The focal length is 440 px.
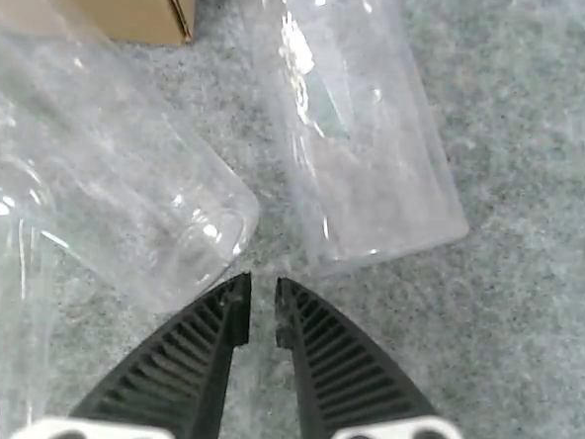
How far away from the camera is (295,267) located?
142 mm

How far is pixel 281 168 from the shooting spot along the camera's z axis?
144 mm

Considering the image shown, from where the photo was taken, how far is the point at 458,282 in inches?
5.70

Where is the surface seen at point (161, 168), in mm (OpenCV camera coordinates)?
(-43, -17, 147)

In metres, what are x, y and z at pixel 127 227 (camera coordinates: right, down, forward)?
(-0.054, 0.003, 0.147)

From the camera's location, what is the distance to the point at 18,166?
0.151m

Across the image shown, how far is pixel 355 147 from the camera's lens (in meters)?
0.144

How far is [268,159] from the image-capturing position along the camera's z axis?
0.473 feet

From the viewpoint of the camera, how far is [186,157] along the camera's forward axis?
5.77 inches

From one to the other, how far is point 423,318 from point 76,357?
11.4 centimetres

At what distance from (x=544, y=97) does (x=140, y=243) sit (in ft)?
0.470

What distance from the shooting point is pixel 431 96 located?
0.149 m

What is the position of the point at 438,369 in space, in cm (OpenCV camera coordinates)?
(4.7, 4.8, 14.2)

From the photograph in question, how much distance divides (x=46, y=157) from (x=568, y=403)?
188 millimetres

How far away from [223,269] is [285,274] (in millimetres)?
20

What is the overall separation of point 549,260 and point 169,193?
0.126 m

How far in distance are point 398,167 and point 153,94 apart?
3.32 inches

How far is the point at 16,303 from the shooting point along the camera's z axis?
0.150 meters
